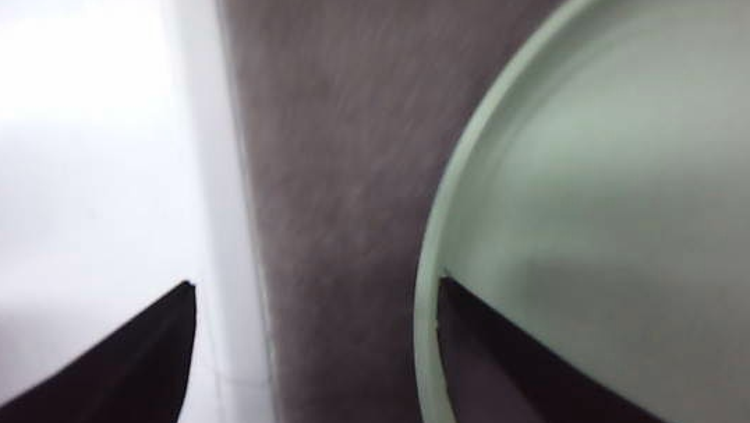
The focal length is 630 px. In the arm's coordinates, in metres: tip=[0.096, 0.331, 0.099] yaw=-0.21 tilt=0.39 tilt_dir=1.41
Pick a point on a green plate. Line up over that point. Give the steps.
Green plate: pixel (590, 214)
Where the gripper would land: (320, 248)
Error right in the image ≈ 0.082 m
Error up in the image ≈ 0.013 m
Image right, in the arm's axes = (cos(yaw), sin(yaw)) = (cos(-0.21), sin(-0.21)) = (0.978, -0.208)
Image up, in the arm's axes = (-sin(yaw), cos(yaw)) = (0.208, 0.978)
Move = error right * image right + error up * image up = 0.082 * (0.978, -0.208) + 0.013 * (0.208, 0.978) = (0.083, -0.004) m
Target = tip + move = (0.096, 0.331) + (0.083, -0.004) = (0.179, 0.327) m
Length of the move = sqrt(0.083^2 + (-0.004)^2) = 0.083 m
Already lined up (within 0.02 m)? 0.083 >= 0.02, so no
